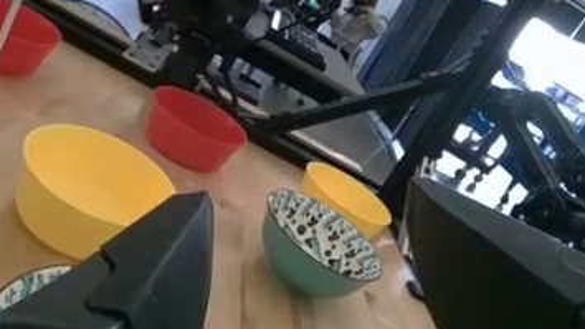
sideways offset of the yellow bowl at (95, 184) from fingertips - left: 14 centimeters
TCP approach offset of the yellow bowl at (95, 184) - 28 centimeters
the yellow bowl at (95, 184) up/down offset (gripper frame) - down: 15 centimeters
